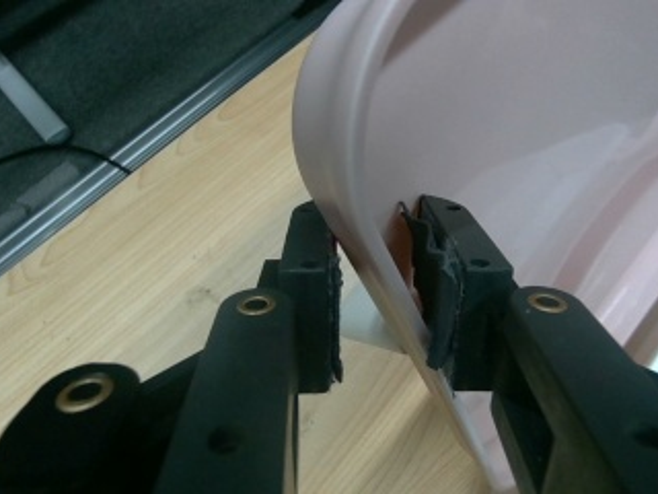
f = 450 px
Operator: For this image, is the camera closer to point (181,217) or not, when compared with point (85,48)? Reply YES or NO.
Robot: YES.
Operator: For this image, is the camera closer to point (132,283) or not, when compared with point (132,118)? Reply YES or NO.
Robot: YES.
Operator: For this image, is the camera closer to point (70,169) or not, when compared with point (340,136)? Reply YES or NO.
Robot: NO.
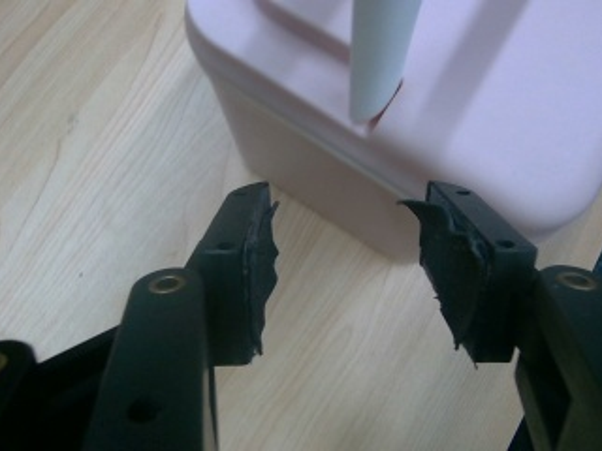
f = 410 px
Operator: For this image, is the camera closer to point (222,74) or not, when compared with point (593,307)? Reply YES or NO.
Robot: NO.
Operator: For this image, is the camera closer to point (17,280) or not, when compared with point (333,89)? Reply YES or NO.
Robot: NO.
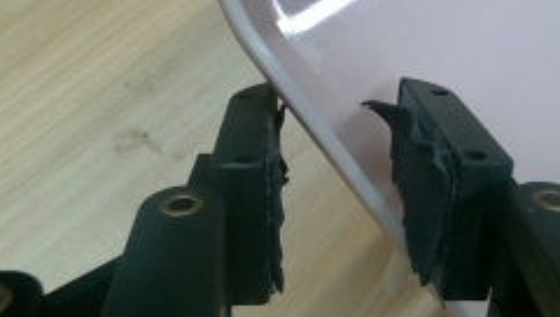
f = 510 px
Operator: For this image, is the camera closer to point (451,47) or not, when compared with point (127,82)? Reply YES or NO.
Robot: YES.
